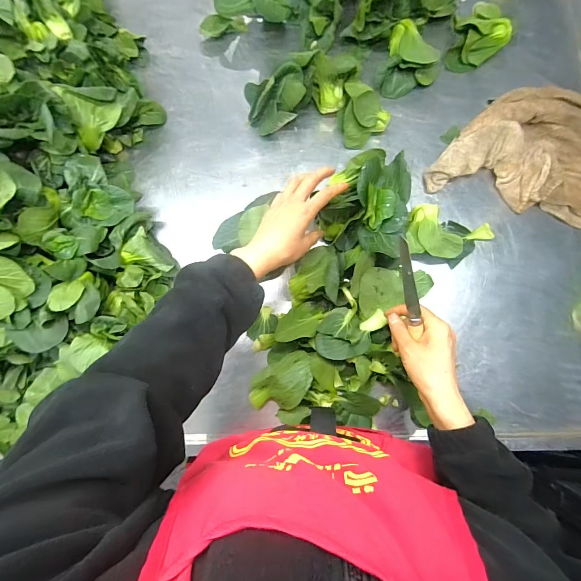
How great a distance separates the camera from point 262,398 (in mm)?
540

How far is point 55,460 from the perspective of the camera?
21.9 centimetres

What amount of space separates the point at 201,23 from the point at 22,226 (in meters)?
0.507

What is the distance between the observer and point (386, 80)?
0.600 m

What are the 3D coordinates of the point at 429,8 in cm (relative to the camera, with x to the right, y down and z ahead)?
(24.9, -50.5, 59.7)

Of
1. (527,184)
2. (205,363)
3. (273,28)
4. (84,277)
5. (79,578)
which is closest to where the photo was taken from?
(79,578)

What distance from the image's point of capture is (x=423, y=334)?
0.428 meters

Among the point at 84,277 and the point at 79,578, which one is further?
the point at 84,277

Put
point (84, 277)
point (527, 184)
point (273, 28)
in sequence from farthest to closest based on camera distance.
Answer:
point (273, 28)
point (527, 184)
point (84, 277)

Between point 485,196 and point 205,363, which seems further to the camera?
point 485,196

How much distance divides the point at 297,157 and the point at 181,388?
1.508ft

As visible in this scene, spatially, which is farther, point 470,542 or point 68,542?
point 470,542

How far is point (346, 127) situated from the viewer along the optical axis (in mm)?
579

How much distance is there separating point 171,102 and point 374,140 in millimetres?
395

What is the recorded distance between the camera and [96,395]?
27.2 centimetres

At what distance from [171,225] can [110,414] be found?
1.381 ft

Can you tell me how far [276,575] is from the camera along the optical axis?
6.65 inches

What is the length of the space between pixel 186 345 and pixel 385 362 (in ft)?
1.036

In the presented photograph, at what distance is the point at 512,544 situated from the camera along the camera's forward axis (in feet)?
0.775

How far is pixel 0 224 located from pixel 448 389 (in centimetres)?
62.6

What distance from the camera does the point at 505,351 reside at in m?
0.538

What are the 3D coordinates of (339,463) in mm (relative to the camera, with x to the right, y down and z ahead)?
(43, 152, 292)

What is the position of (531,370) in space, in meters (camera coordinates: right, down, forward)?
(0.386, 0.128, 0.533)
